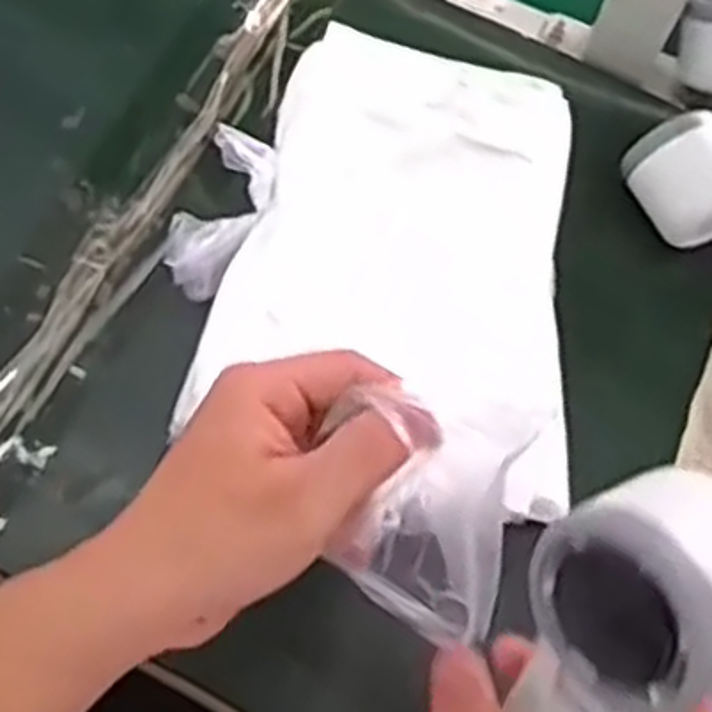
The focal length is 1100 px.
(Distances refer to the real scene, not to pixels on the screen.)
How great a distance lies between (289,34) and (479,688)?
1.309 feet

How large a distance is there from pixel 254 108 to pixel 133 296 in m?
0.137

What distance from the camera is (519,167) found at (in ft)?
1.869

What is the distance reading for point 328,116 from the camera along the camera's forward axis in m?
0.554

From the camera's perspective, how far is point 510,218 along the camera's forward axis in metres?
0.559

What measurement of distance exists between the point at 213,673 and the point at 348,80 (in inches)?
13.08

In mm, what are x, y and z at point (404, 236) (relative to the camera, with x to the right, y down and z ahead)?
(24, -60, 542)

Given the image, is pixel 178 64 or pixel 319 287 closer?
pixel 319 287

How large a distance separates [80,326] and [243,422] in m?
0.203

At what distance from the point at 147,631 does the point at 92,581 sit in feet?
0.087

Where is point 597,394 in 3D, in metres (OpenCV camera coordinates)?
(0.115, 0.016, 0.551)

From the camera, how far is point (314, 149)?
0.549 metres

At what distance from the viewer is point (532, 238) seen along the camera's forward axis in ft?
1.830

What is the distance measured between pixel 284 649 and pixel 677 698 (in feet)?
1.144

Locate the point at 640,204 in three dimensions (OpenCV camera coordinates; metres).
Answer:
(0.152, -0.083, 0.598)

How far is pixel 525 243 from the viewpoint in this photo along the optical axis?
55.6 cm

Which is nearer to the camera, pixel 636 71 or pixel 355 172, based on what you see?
pixel 355 172

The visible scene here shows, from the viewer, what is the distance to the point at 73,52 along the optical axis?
0.638 meters

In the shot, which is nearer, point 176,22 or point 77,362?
point 77,362

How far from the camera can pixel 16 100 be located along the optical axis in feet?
2.025

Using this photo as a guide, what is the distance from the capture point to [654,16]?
59.6 centimetres
